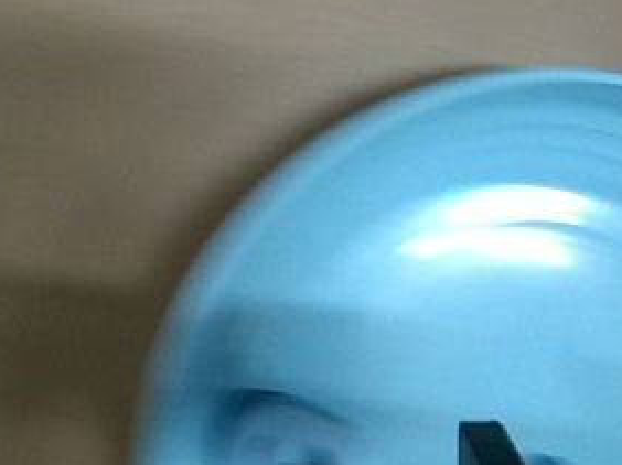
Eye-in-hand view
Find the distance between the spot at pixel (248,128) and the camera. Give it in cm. In camera coordinates, the spot at pixel (248,128) has a depth of 21.6 cm.
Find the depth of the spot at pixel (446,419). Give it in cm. In this image, the depth of the spot at pixel (446,419) is roughly 23.1 cm.
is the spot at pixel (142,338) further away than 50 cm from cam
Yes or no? no
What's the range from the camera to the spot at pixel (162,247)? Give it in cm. The spot at pixel (162,247) appears at a camera distance of 21.8 cm.
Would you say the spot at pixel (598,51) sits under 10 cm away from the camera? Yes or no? no
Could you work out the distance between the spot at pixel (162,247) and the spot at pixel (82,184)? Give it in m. A straight line from the spot at pixel (162,247) to the spot at pixel (82,184) would be 0.026 m long.
